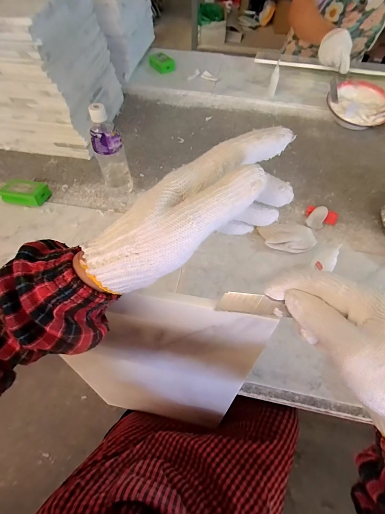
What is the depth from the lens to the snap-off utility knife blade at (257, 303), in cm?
22.7
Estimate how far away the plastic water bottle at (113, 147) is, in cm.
58.0
